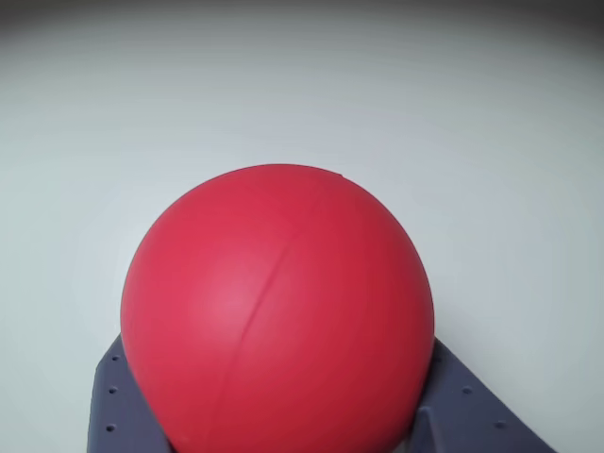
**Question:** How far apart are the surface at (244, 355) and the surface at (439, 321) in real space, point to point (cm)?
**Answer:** roughly 14.3 centimetres

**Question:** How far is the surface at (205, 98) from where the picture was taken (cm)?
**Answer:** roughly 24.3 centimetres

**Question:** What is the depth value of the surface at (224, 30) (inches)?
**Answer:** roughly 10.3 inches

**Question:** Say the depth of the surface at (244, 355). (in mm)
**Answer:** roughly 72 millimetres

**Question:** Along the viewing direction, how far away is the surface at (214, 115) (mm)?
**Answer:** roughly 239 millimetres

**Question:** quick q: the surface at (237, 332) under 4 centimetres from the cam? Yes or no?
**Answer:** no

